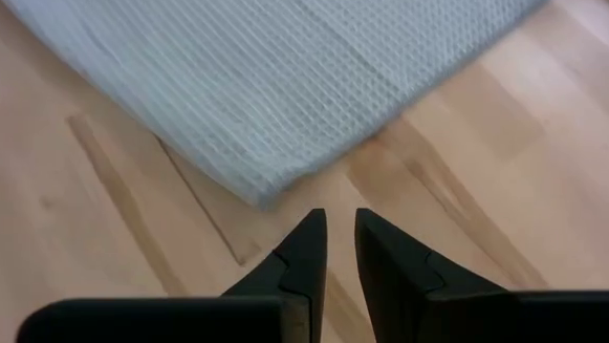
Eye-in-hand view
1. I'm trying to figure out if pixel (410,322) or pixel (236,3) is closer to the camera. Which?
pixel (410,322)
2. Of pixel (104,272) and pixel (100,28), which one is farther from the camera?
pixel (100,28)
3. Find the real distance, not the image one, between pixel (588,141) and pixel (240,2). A rough figure will do. Don't use digits.
two hundred sixty-eight millimetres
4. Tell me how far it is between pixel (100,28) and pixel (122,90). A rough figure will do. Don't use digits.
fifty-nine millimetres
5. In this photo, does pixel (588,141) lie less than 100 millimetres from the point the shot was taken from?
no
